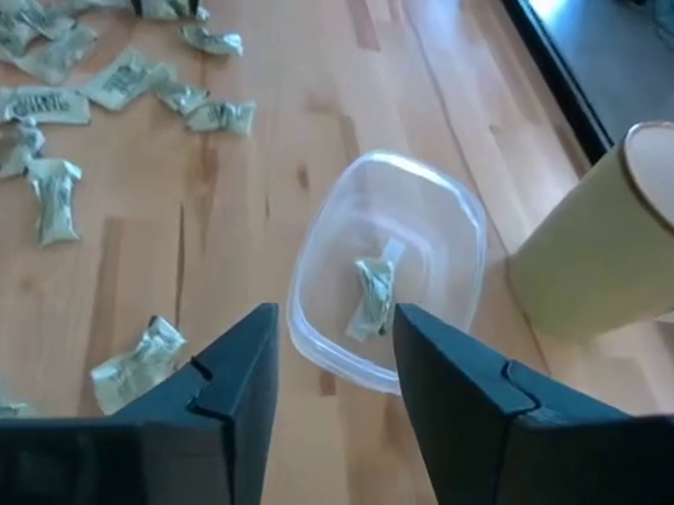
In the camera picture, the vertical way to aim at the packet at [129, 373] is down.
